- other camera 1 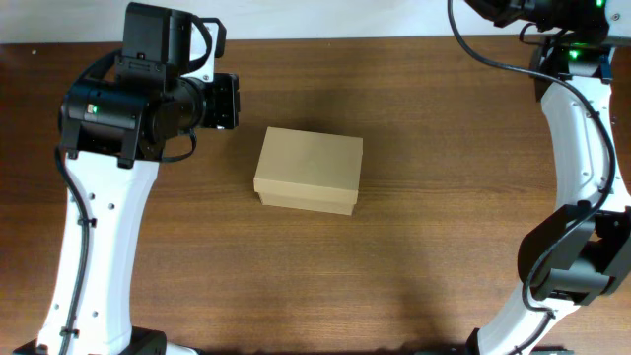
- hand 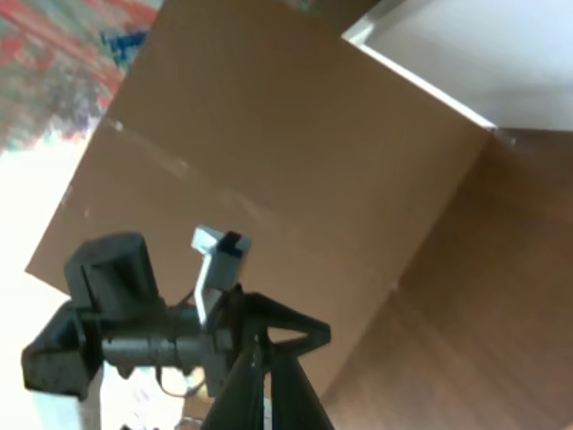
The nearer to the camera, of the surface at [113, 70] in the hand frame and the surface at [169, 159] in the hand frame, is the surface at [169, 159] in the hand frame.
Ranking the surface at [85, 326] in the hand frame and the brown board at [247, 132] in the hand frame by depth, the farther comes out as the brown board at [247, 132] in the hand frame.
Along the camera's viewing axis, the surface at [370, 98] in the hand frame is 41.6 in out.
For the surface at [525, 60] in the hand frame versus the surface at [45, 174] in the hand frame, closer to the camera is the surface at [525, 60] in the hand frame.
